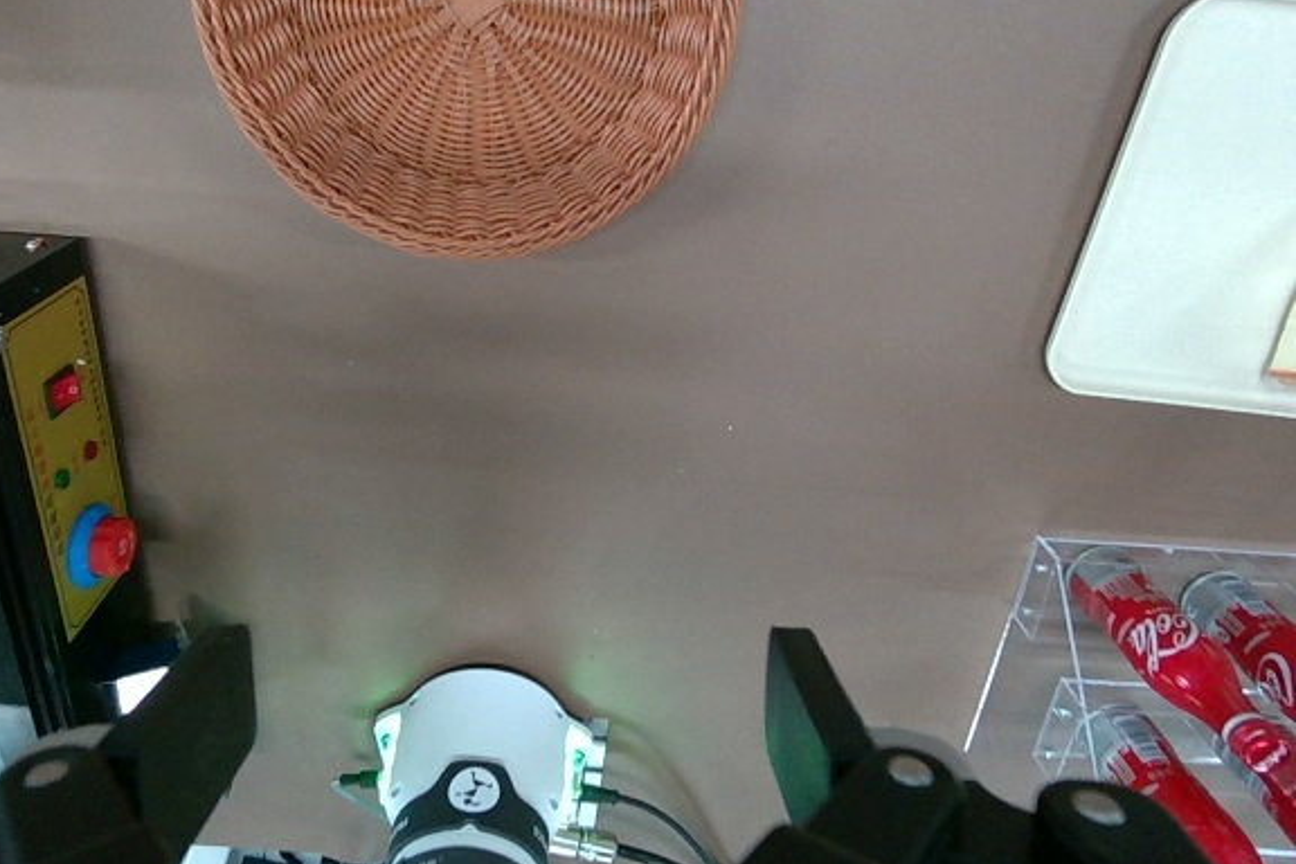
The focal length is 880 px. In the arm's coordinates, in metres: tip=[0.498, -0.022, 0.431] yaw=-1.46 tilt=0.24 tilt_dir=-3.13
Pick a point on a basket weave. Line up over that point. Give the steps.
Basket weave: at (469, 10)
Where the gripper would land: (571, 190)
Error right in the picture ≈ -0.058 m
Error up in the picture ≈ 0.102 m
Picture right, in the arm's axes = (cos(yaw), sin(yaw)) = (cos(-1.46), sin(-1.46)) = (0.111, -0.994)
Picture up, in the arm's axes = (-sin(yaw), cos(yaw)) = (0.994, 0.111)
Move = error right × picture right + error up × picture up = -0.058 × (0.111, -0.994) + 0.102 × (0.994, 0.111) = (0.095, 0.069) m
Target = tip + move = (0.498, -0.022) + (0.095, 0.069) = (0.593, 0.047) m
Distance to move = √(0.095² + 0.069²) = 0.117 m
Lined up already (within 0.02 m)? 0.117 ≥ 0.02, so no
